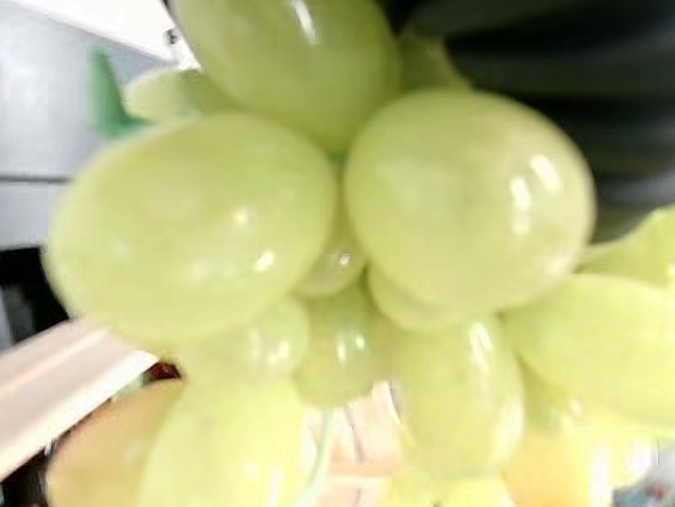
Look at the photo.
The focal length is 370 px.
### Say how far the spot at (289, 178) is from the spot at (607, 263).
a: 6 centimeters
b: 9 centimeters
a: 6 centimeters

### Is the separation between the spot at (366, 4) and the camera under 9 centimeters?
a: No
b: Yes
b: Yes

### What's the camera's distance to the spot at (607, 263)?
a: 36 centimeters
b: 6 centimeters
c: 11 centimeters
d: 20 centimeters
b: 6 centimeters

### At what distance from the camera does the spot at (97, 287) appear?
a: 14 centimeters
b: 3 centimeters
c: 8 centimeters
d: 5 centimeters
d: 5 centimeters

